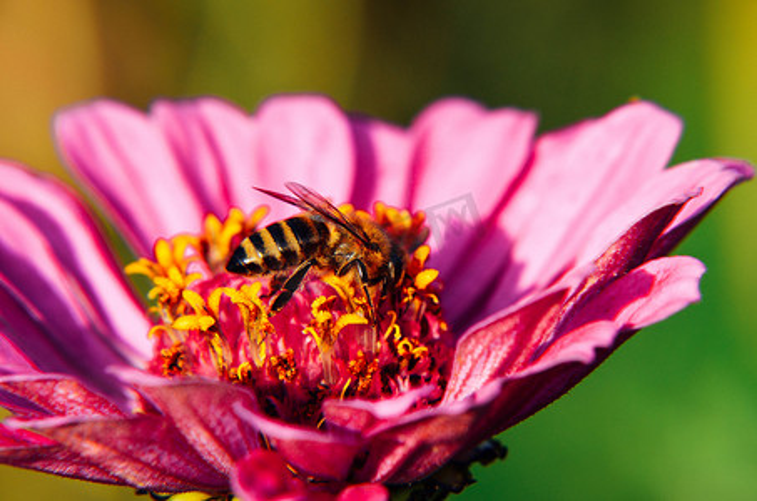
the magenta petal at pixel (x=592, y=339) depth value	0.088 m.
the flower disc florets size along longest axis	0.023 m.
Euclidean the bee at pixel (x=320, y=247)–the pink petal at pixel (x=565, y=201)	0.023 m.
